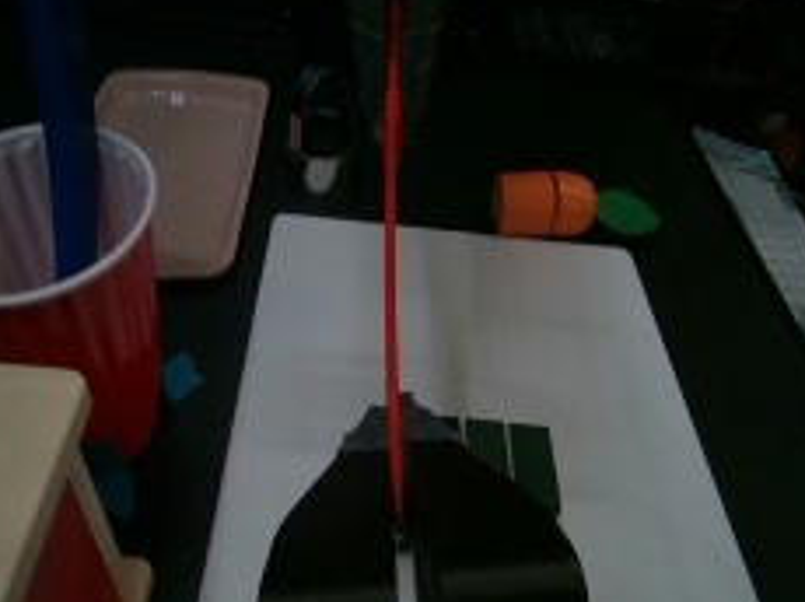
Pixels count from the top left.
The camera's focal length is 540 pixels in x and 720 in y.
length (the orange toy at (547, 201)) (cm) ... 8.0
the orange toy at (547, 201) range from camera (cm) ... 41.0
